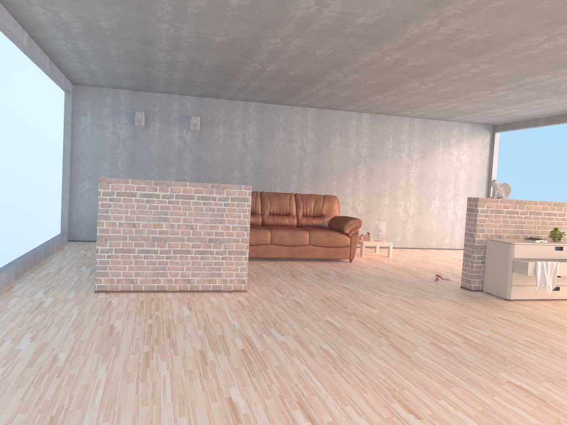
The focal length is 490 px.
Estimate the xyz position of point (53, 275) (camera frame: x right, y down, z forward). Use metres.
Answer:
(-2.42, 0.66, 5.17)

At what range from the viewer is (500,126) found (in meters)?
9.43

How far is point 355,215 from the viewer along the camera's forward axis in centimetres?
904

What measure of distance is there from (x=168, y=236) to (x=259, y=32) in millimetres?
2083

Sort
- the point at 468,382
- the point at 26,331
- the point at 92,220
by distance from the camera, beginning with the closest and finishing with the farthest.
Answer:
the point at 468,382
the point at 26,331
the point at 92,220

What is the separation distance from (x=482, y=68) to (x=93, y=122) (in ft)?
18.8

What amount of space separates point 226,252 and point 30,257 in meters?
2.35

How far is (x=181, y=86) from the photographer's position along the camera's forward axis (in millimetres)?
7355

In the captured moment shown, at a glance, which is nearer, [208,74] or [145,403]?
[145,403]

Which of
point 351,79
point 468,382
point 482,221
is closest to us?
point 468,382

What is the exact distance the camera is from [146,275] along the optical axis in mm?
4608

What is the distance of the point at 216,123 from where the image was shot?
27.2ft

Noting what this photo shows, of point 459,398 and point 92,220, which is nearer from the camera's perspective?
point 459,398

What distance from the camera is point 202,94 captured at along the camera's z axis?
7960mm

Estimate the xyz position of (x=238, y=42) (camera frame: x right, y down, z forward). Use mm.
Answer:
(-443, -1691, 4876)

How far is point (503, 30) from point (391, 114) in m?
4.82

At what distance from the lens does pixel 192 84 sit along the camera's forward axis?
714 cm

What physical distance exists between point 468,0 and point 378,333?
2515 mm

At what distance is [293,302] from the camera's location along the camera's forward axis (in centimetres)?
452

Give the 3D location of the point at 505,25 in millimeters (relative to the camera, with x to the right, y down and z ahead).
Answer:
(1803, -1520, 3983)

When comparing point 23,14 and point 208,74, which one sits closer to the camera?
point 23,14

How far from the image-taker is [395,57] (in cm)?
511

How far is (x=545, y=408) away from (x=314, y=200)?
546cm
